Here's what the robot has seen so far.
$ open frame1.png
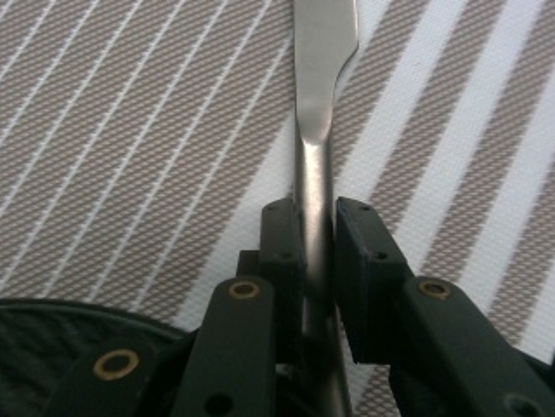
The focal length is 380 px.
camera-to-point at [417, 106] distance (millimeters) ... 117
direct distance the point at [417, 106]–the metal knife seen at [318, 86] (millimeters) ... 37
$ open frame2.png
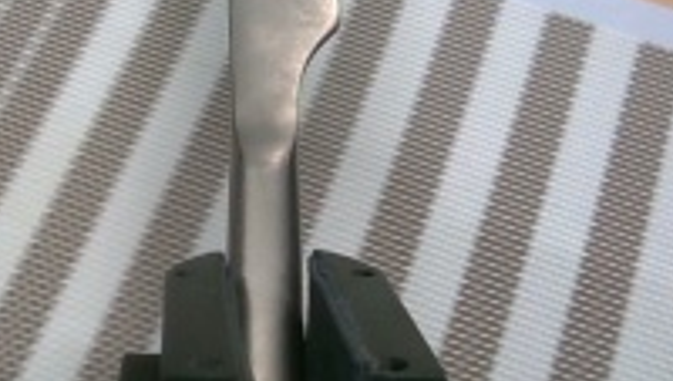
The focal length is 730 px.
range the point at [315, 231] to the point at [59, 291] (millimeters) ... 57
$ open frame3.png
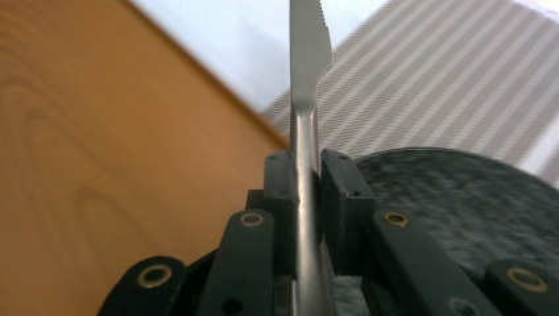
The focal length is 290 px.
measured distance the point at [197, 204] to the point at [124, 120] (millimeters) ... 91
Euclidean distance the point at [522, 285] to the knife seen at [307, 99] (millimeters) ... 81
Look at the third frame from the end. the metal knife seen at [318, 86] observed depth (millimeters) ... 100
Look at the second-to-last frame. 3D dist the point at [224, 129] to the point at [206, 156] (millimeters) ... 8
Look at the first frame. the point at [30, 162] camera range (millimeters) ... 116
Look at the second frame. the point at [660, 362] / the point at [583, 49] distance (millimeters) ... 76
